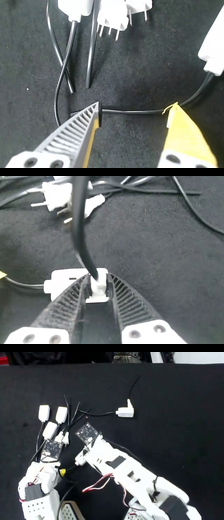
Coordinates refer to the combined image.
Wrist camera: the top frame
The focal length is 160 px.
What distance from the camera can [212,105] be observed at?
127 mm

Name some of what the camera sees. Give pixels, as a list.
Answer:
- thin black wire (133, 111)

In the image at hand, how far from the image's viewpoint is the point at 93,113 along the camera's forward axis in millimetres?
111

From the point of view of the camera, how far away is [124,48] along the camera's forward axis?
5.79 inches

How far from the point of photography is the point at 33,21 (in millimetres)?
176

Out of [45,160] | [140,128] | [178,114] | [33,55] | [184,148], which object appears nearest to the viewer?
[45,160]

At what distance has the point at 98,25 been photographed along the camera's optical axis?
5.65 inches

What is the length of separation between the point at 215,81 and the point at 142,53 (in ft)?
0.203

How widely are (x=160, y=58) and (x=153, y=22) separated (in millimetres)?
33

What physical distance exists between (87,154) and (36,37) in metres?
0.139

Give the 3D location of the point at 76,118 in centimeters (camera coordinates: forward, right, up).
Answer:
(10.5, -2.1, -2.4)

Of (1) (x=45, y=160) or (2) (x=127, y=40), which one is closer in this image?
(1) (x=45, y=160)

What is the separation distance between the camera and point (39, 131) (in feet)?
0.566

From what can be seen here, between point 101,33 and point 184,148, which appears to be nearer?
point 184,148

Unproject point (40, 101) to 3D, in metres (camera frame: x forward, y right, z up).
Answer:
(0.173, -0.073, -0.021)

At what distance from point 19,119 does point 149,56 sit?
156 millimetres

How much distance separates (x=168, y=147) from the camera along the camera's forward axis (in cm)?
9.6

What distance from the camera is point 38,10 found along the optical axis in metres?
0.175
